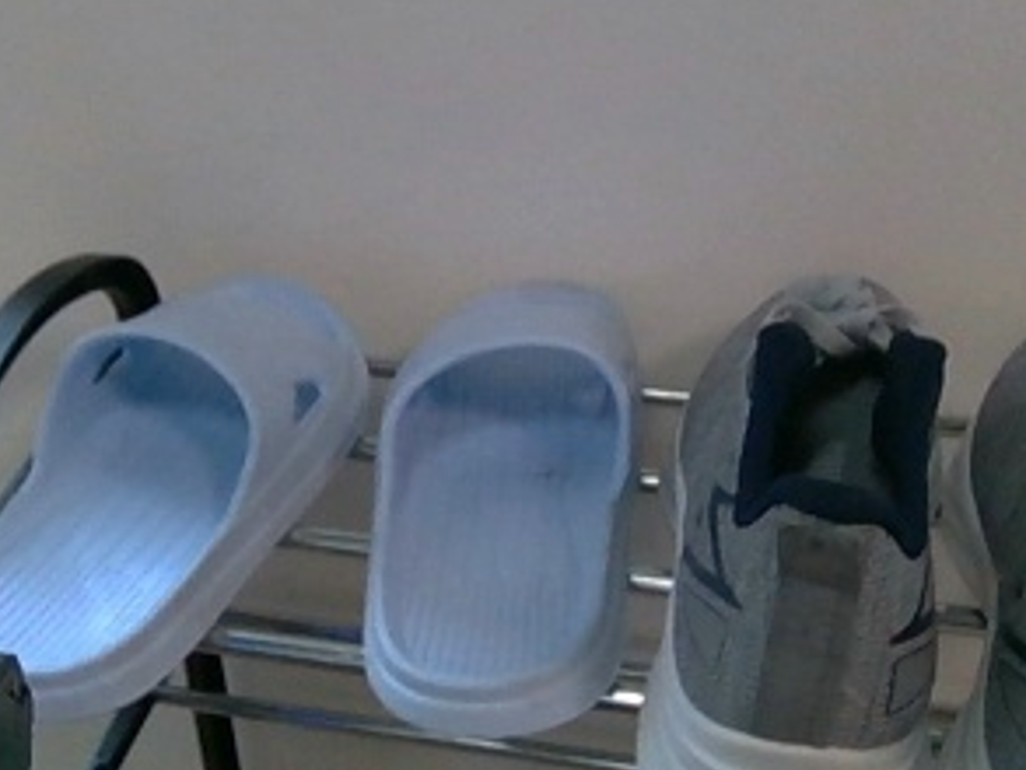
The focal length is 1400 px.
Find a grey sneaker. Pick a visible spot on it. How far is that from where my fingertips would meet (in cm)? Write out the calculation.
Where the fingertips would meet: at (604, 703), depth ~ 10.0 cm
Grey sneaker: at (786, 743), depth ~ 36.2 cm
Ahead = object depth - fingertip depth = 36.2 - 10.0 = 26.2 cm
Right of the fingertips ~ 6.8 cm
Down from the fingertips ~ 6.9 cm
Distance = sqrt(ahead**2 + right**2 + down**2) = sqrt(26.2**2 + 6.8**2 + 6.9**2) = 27.9 cm
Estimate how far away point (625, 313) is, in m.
0.619
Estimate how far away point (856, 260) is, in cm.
58.7
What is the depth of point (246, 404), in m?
0.454
